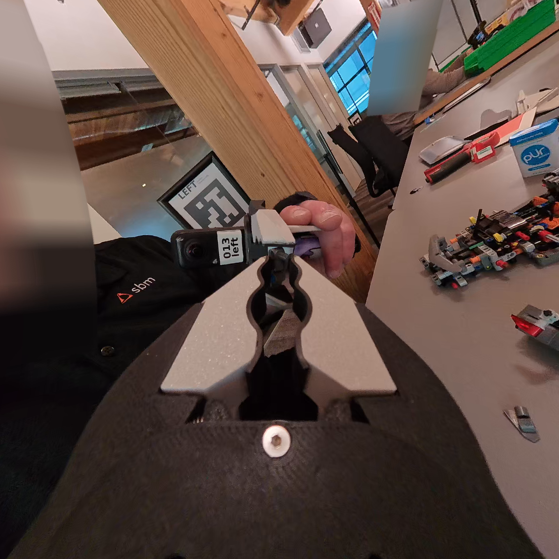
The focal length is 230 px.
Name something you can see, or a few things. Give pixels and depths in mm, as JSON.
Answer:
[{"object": "blue-white box", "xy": [535, 148], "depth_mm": 361}, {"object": "part-built lego car chassis", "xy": [499, 241], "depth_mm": 288}]

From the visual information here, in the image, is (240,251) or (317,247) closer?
(317,247)

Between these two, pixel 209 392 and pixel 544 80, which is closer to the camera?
pixel 209 392

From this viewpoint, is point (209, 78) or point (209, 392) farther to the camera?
point (209, 78)

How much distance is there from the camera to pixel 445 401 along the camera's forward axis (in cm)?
6.1

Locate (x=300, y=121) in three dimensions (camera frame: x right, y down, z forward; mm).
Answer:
(367, -2740, 4076)

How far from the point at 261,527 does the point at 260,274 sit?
8.7 centimetres

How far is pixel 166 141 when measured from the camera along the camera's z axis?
3239 mm

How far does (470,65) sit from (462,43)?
15.171ft

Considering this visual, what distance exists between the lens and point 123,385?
0.210 ft

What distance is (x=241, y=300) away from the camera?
0.095 m

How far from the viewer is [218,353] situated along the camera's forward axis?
73 mm

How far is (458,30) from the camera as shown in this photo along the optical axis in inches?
160.94

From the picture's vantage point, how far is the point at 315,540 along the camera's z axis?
0.038m

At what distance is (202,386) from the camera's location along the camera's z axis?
2.51 inches

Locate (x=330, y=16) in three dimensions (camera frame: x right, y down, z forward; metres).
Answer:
(1.008, -5.248, 4.679)

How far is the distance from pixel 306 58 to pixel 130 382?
629.1 centimetres

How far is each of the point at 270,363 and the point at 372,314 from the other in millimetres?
380
